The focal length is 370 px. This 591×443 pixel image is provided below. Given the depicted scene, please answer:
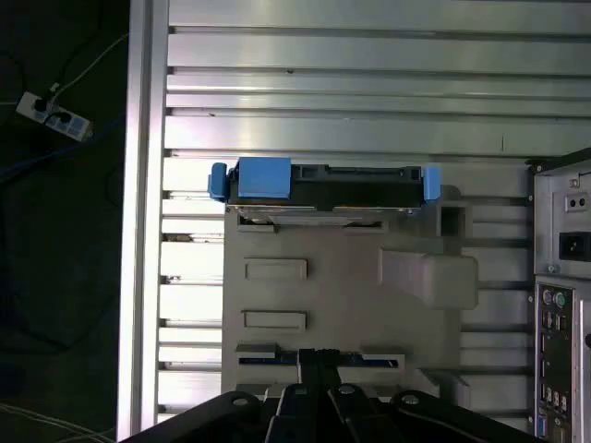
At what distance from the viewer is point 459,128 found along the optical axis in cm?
33.9

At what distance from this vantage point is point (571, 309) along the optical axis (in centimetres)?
28.9

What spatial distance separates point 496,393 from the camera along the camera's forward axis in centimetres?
33.0

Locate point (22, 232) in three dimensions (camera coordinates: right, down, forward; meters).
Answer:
(-0.857, 0.021, 1.148)

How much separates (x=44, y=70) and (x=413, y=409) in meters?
1.460

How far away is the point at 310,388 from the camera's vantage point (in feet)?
0.386

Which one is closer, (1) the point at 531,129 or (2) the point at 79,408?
(1) the point at 531,129

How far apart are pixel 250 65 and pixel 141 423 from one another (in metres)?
0.345

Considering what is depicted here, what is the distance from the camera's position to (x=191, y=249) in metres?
0.336

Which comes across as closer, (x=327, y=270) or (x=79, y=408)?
(x=327, y=270)

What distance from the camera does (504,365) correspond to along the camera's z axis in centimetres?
33.2

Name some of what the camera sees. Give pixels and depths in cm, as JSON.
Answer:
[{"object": "power strip", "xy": [54, 114], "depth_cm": 114.2}, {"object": "holder", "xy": [342, 278], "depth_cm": 32.6}]

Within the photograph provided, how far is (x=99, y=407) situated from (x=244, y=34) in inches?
48.67

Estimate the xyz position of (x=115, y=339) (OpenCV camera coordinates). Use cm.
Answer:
(-56.1, 36.0, 115.1)

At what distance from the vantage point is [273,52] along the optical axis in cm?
34.3

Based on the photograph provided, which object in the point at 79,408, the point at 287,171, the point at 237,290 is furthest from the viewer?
the point at 79,408

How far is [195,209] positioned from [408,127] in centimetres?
21.2

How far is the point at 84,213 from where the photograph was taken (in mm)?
1155
